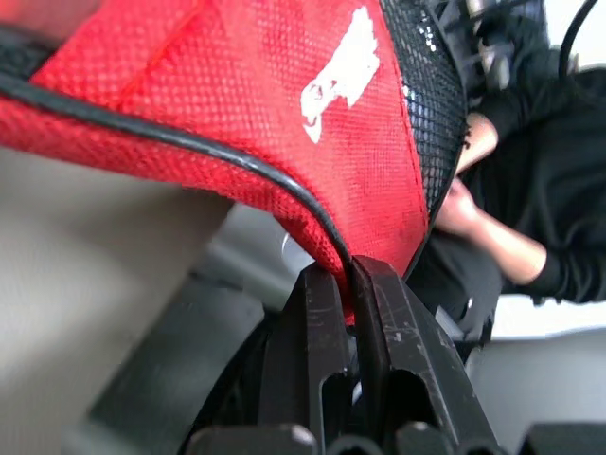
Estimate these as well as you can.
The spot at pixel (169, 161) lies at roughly 6.1 cm from the camera.
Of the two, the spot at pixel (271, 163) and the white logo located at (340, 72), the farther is the white logo located at (340, 72).
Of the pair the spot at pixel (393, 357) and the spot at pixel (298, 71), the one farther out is the spot at pixel (298, 71).
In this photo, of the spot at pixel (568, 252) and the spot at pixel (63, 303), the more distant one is the spot at pixel (568, 252).
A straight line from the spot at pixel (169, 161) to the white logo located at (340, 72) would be 5.8 cm long.
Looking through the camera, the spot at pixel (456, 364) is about 6.4 cm away.
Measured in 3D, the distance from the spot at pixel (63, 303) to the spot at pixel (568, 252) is 85.0 cm.
